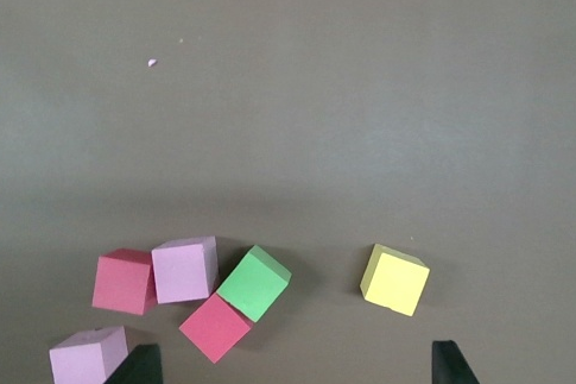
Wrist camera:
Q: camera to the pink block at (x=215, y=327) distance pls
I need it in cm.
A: Around 52.4 cm
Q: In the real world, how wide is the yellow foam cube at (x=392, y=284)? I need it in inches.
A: Around 2.8 in
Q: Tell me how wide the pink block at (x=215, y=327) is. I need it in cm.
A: Around 6.1 cm
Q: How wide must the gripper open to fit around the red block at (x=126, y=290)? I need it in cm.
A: Around 6.5 cm
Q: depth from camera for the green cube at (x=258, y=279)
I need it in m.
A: Around 0.523 m
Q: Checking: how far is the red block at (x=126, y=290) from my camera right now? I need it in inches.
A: Around 20.6 in
